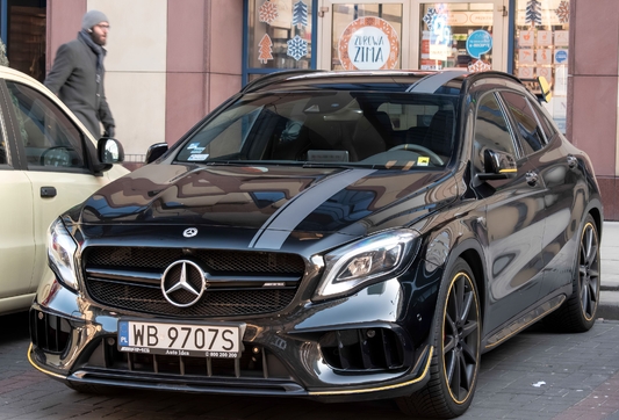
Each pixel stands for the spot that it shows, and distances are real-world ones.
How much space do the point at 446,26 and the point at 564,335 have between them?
8702 millimetres

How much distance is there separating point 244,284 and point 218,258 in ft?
0.55

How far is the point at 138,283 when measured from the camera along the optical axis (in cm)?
518

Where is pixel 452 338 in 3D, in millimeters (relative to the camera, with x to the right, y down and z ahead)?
(644, 579, 5525)

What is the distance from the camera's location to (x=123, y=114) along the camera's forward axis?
53.3 ft

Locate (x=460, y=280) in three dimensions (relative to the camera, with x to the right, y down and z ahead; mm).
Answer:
(690, 321, 5597)

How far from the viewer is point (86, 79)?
389 inches

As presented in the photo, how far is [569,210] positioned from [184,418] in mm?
3032

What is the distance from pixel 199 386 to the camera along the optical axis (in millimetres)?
5077

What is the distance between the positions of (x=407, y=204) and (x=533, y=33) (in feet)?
35.6

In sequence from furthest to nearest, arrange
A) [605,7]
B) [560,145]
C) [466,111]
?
[605,7] > [560,145] > [466,111]

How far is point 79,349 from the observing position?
5255 mm

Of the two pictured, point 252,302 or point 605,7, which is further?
point 605,7

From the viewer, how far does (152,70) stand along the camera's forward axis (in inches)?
634

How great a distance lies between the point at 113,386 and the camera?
546 centimetres

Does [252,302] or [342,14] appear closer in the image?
[252,302]

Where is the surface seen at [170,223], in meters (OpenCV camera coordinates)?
(-0.60, 0.06, 5.26)

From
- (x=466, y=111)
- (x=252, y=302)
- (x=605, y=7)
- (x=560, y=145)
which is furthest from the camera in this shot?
(x=605, y=7)

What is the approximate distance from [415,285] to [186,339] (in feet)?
3.20

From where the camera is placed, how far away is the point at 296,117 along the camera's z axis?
6.66m

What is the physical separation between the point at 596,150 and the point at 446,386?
9499mm

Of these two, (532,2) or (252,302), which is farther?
(532,2)

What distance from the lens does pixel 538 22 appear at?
51.4 ft
